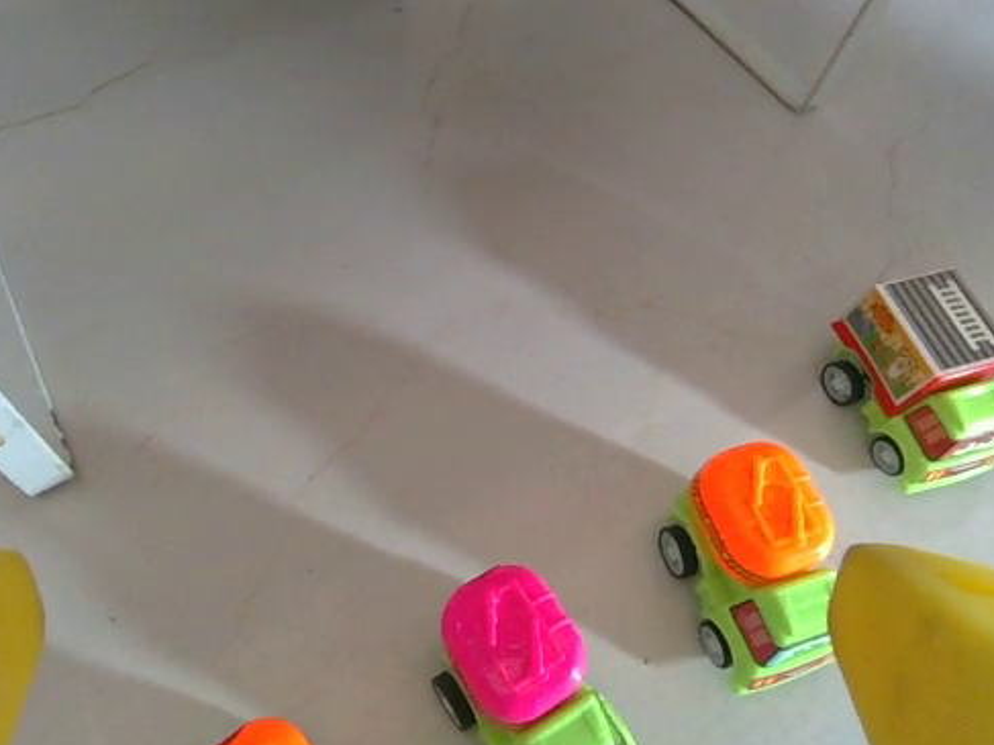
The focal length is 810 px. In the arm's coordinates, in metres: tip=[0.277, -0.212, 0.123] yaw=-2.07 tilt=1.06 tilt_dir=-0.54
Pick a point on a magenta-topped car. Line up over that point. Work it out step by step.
Magenta-topped car: pixel (511, 684)
Going straight down, the gripper lands at: (398, 715)
Offset right in the picture ≈ 0.021 m
Offset up in the picture ≈ 0.001 m
Picture right, in the arm's axes = (cos(yaw), sin(yaw)) = (cos(-2.07), sin(-2.07)) = (-0.479, -0.878)
Picture up, in the arm's axes = (-sin(yaw), cos(yaw)) = (0.878, -0.479)
Move = offset right · picture right + offset up · picture up = 0.021 · (-0.479, -0.878) + 0.001 · (0.878, -0.479) = (-0.009, -0.019) m
Target = tip + move = (0.277, -0.212) + (-0.009, -0.019) = (0.268, -0.231) m
Distance to move = √((-0.009)² + (-0.019)²) = 0.021 m
Lined up to begin with (within 0.02 m)? 0.021 ≥ 0.02, so no
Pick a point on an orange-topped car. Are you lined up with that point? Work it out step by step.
Orange-topped car: pixel (752, 527)
Going straight down, the gripper lands at: (398, 715)
Offset right in the picture ≈ 0.076 m
Offset up in the picture ≈ 0.032 m
Picture right, in the arm's axes = (cos(yaw), sin(yaw)) = (cos(-2.07), sin(-2.07)) = (-0.479, -0.878)
Picture up, in the arm's axes = (-sin(yaw), cos(yaw)) = (0.878, -0.479)
Move = offset right · picture right + offset up · picture up = 0.076 · (-0.479, -0.878) + 0.032 · (0.878, -0.479) = (-0.008, -0.082) m
Target = tip + move = (0.277, -0.212) + (-0.008, -0.082) = (0.269, -0.294) m
Distance to move = √((-0.008)² + (-0.082)²) = 0.082 m
Lined up (within 0.02 m)? 0.082 ≥ 0.02, so no
